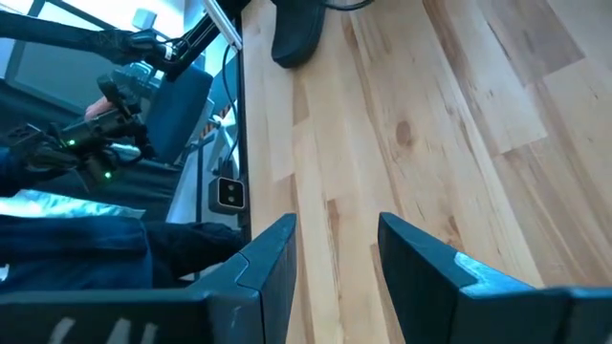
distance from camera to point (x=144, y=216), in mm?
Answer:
2205
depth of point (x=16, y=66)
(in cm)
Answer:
138.0
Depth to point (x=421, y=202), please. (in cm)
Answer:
29.5
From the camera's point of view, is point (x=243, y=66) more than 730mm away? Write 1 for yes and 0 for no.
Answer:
0
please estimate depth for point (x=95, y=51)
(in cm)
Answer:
66.9
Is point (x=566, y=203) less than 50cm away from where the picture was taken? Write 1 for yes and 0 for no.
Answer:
1
